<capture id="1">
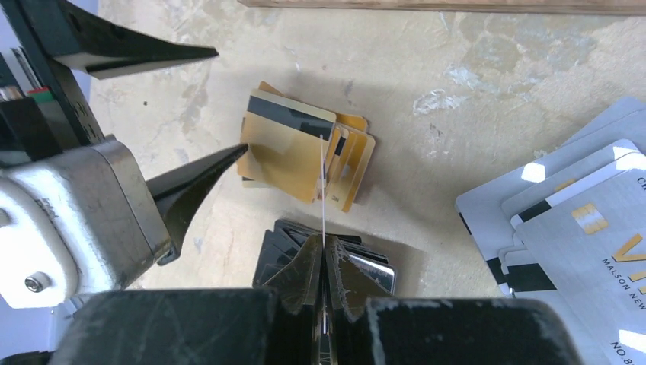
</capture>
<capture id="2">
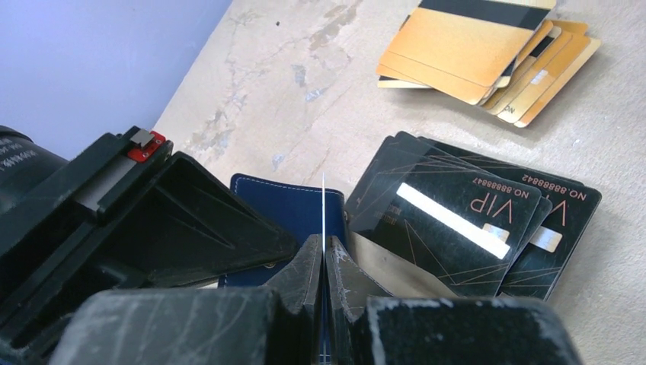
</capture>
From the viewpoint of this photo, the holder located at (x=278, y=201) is 187 mm away.
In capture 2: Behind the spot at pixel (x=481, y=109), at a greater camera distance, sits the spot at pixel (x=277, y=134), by 137 mm.
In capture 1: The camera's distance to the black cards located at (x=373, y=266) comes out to 204 mm.
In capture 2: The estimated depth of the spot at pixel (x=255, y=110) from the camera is 363 mm.
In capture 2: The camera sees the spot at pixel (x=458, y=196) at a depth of 161 mm.
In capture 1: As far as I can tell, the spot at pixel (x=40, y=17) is 119 mm from the camera.
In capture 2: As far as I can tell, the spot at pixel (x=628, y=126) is 151 mm from the camera.
